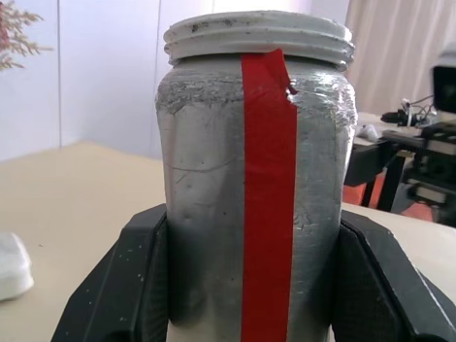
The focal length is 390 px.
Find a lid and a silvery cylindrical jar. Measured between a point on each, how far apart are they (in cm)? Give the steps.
Lid: at (304, 36), depth ≈ 7.1 cm
Silvery cylindrical jar: at (201, 114), depth ≈ 7.2 cm
Gap in the image plane ≈ 2.4 cm
Depth gap = 7.2 - 7.1 = 0.1 cm
Total distance = √(gap in the image plane² + depth gap²) = √(2.4² + 0.1²) = 2.4 cm
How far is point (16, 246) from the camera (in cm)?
38.6
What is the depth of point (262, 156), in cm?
7.0
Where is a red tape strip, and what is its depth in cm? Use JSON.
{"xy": [270, 112], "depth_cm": 6.9}
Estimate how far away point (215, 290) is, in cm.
7.8
